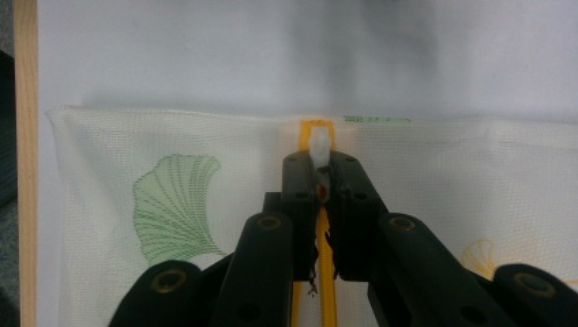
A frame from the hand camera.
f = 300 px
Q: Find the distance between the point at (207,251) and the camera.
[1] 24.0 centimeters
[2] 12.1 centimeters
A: 2
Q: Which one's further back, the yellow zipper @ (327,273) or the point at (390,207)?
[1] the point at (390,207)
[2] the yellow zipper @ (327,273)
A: 1
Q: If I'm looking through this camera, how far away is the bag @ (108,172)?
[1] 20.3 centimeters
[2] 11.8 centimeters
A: 2
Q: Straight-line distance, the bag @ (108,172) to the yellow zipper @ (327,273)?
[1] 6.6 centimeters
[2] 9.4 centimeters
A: 2
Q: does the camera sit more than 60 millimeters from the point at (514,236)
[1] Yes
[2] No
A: 1
